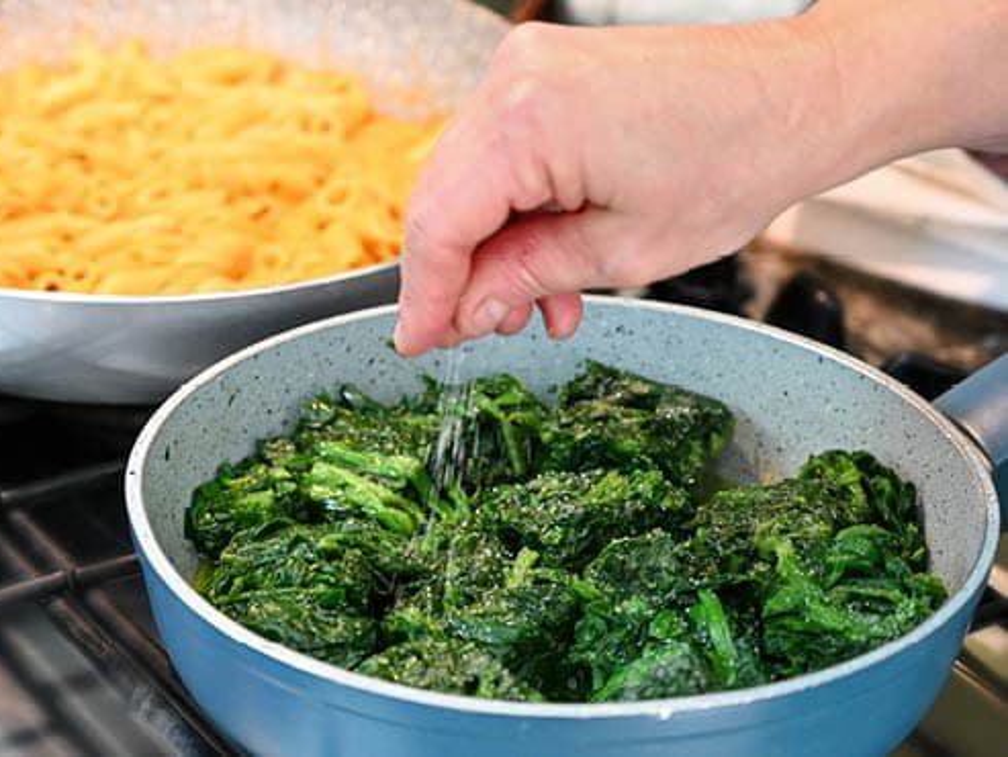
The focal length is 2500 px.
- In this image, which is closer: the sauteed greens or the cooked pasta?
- The sauteed greens.
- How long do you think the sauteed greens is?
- 216 mm.
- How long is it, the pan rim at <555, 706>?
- 222 mm.
